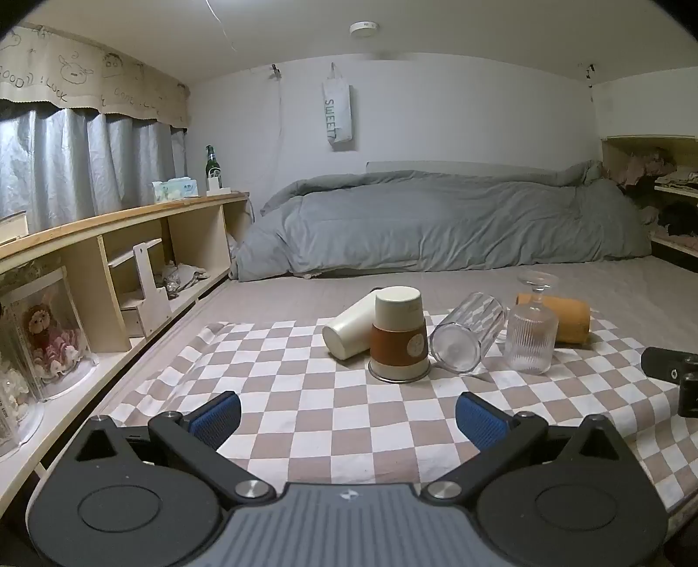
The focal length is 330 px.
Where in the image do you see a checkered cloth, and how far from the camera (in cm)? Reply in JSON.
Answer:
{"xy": [306, 406], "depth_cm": 37.0}

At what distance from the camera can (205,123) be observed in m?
1.287

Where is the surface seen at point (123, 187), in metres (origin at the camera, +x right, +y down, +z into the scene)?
(-0.819, -0.475, 0.906)

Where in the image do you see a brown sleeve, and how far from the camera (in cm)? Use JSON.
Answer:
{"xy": [399, 334], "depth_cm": 38.4}

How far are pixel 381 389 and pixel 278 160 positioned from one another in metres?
1.335

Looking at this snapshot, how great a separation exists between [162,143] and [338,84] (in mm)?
816

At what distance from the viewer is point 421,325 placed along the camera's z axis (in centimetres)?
39.4

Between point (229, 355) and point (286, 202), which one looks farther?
point (286, 202)

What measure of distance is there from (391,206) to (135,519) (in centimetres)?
124.4

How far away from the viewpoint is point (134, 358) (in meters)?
0.600

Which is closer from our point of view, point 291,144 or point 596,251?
point 596,251

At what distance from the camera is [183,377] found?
0.490 meters

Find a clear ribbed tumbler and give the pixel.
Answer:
(467, 334)

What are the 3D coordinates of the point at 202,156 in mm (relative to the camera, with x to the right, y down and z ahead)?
(-721, -798, 1349)

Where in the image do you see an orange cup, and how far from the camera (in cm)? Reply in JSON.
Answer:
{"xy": [563, 321], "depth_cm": 40.7}

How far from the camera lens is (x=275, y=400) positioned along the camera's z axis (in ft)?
1.255

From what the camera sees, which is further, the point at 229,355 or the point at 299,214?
the point at 299,214

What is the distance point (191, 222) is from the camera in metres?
1.138

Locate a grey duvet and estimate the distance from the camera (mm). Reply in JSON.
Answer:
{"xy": [436, 223], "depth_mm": 1133}

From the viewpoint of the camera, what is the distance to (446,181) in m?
1.306

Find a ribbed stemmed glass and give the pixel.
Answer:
[530, 332]

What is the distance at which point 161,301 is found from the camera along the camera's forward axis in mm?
705

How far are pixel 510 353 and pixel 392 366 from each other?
0.163 metres
